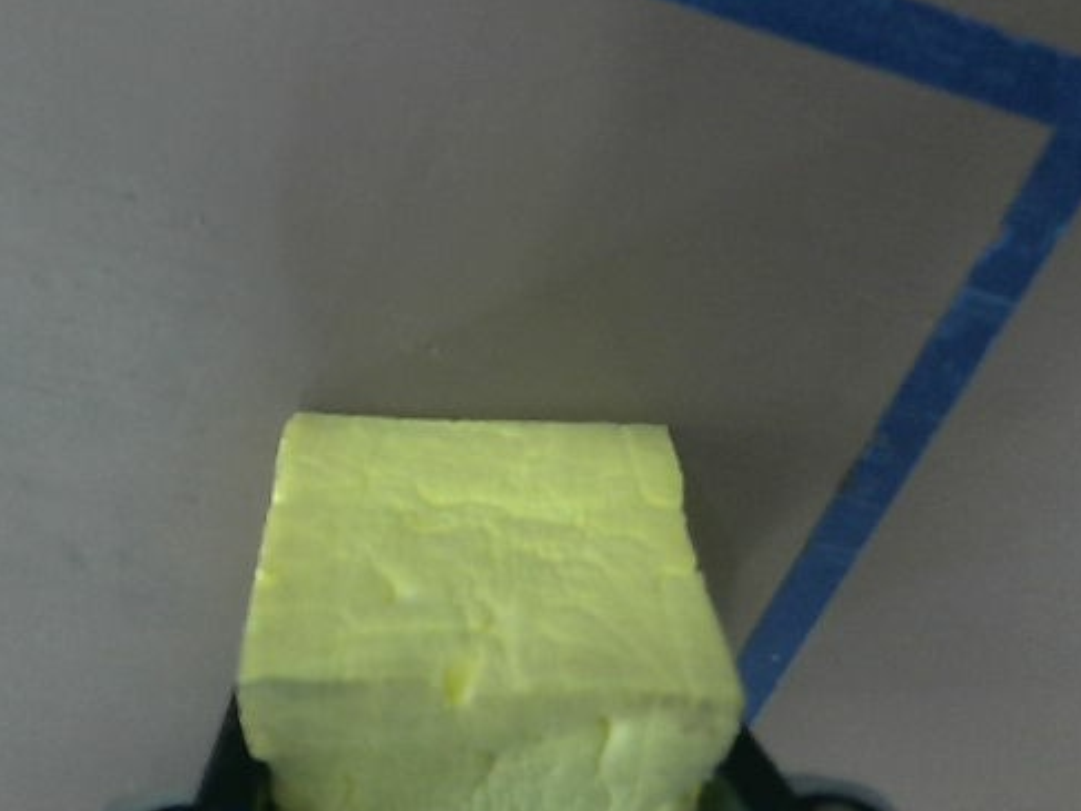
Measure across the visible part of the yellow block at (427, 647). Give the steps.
Real span ≈ 5.8 cm
Edges: (245, 647), (724, 647)
Span in the image = 724 - 245 = 479 px
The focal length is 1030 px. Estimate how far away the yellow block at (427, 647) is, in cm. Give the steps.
Distance = focal length × real span / span in the image = 1030 × 5.8 / 479 = 12.5 cm
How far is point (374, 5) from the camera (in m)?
0.139
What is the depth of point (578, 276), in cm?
15.6
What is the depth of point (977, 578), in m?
0.181
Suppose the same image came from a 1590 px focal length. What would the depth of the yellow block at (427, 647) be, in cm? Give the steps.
Distance = focal length × real span / span in the image = 1590 × 5.8 / 479 = 19.3 cm
